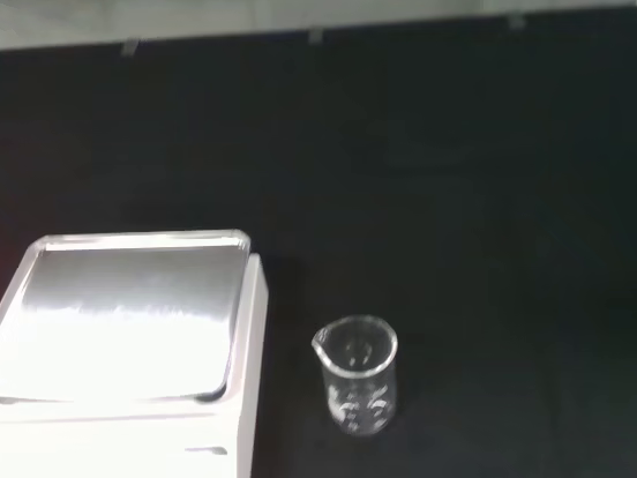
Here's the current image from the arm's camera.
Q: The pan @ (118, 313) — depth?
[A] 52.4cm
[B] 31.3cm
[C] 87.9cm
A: [A]
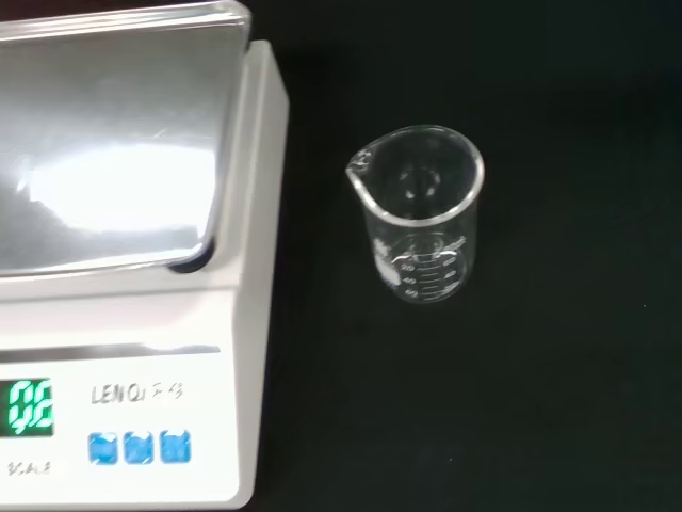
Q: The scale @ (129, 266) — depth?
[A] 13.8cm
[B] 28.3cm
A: [B]
